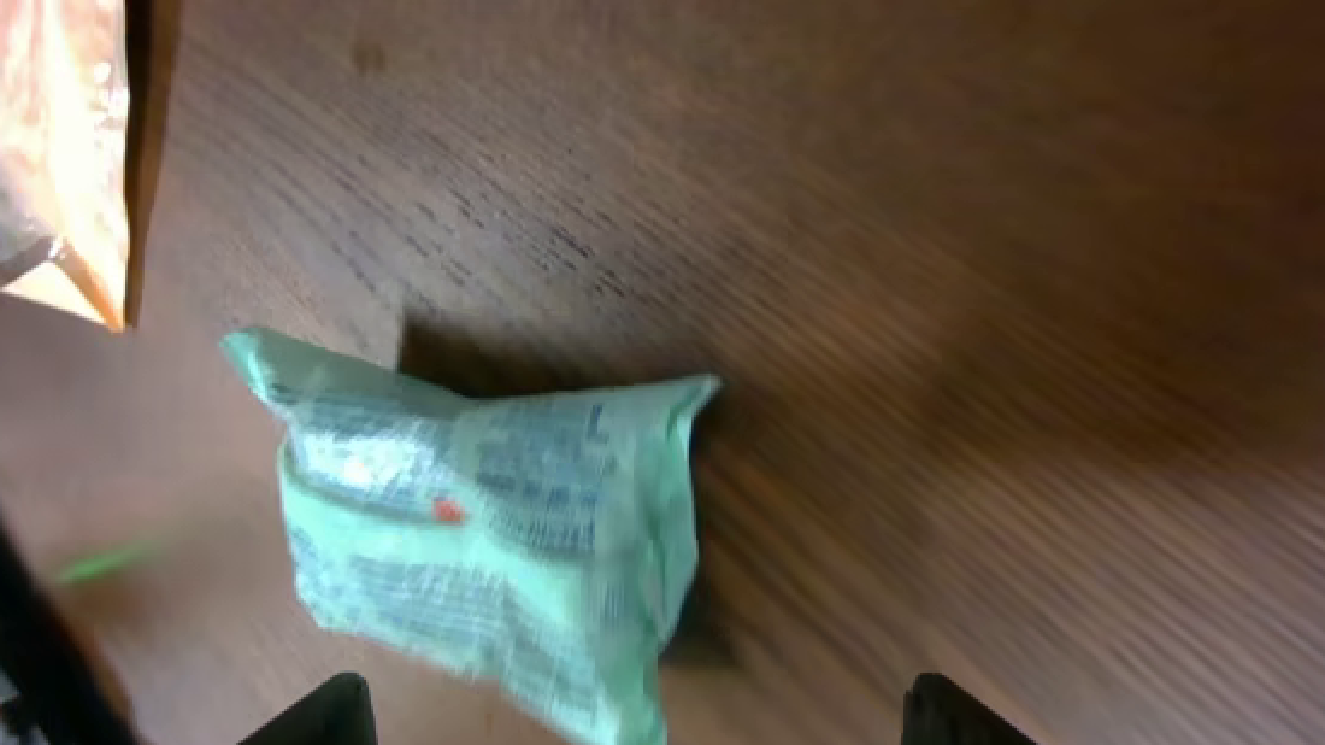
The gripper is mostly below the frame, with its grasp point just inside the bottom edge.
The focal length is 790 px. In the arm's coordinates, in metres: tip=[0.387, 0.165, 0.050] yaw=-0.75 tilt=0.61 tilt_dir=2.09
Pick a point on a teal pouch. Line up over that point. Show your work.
Teal pouch: at (492, 531)
Spot straight below the gripper: (799, 564)
Error right in the image ≈ -0.039 m
Error up in the image ≈ 0.008 m
Image right, in the arm's axes = (cos(yaw), sin(yaw)) = (cos(-0.75), sin(-0.75)) = (0.732, -0.682)
Image up, in the arm's axes = (-sin(yaw), cos(yaw)) = (0.682, 0.732)
Move = error right × image right + error up × image up = -0.039 × (0.732, -0.682) + 0.008 × (0.682, 0.732) = (-0.023, 0.032) m
New position = tip + move = (0.387, 0.165) + (-0.023, 0.032) = (0.364, 0.197) m
Distance to move = √((-0.023)² + 0.032²) = 0.039 m
Lined up to begin with (within 0.02 m)? 0.039 ≥ 0.02, so no
